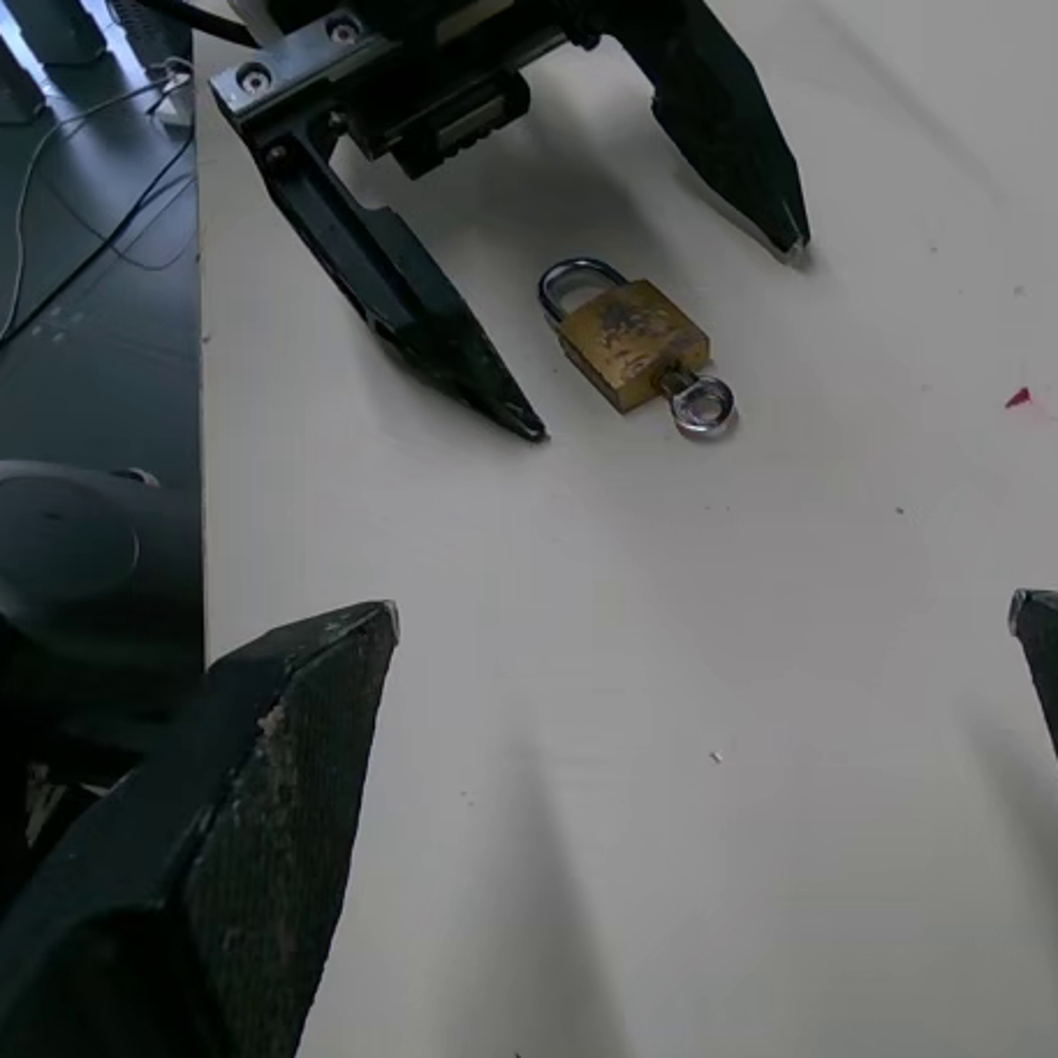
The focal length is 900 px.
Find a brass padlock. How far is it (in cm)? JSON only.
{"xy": [628, 336], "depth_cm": 18.0}
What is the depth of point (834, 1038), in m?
0.118
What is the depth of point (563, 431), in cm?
18.2
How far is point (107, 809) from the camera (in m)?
0.062
